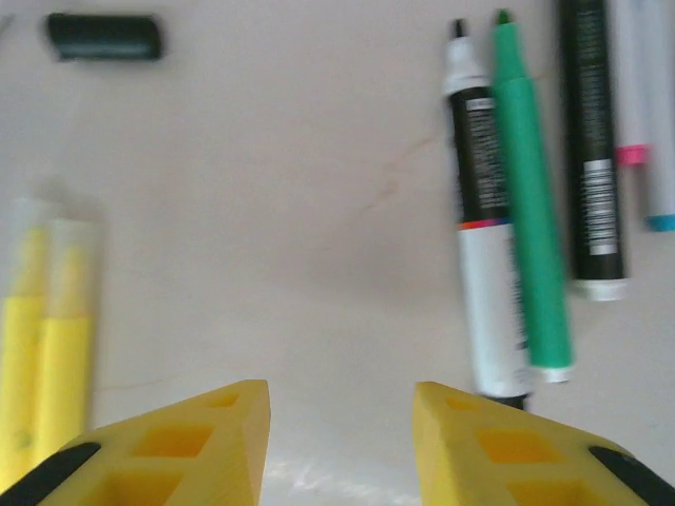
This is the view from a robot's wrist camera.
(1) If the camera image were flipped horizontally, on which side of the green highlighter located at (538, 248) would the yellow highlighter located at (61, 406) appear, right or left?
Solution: right
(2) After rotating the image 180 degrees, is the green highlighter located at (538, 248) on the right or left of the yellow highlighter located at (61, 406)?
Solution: left
